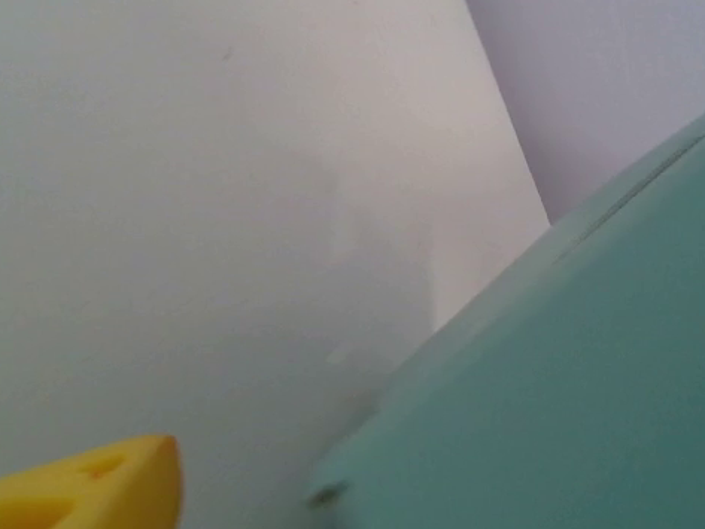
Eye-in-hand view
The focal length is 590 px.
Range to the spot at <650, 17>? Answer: Estimated at 24.2 inches.
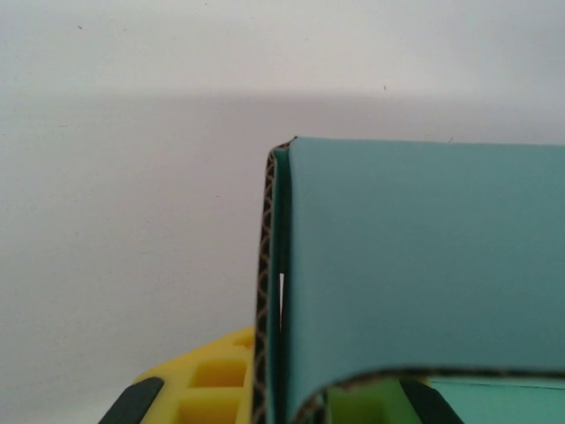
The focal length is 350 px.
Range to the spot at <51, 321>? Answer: Estimated at 5.6 inches.
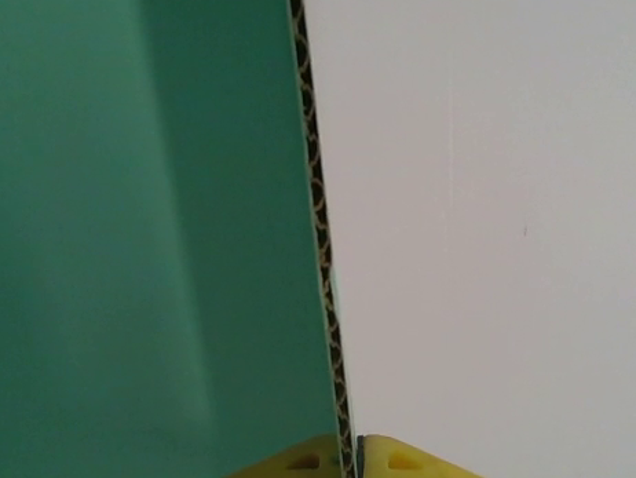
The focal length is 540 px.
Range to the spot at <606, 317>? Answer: Estimated at 15.6 inches.
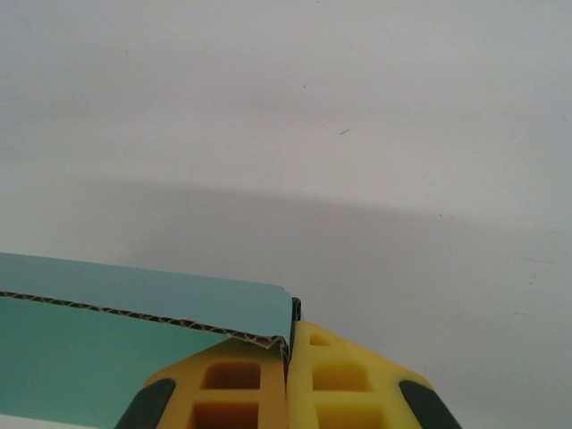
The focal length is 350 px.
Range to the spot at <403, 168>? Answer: Estimated at 9.5 inches.
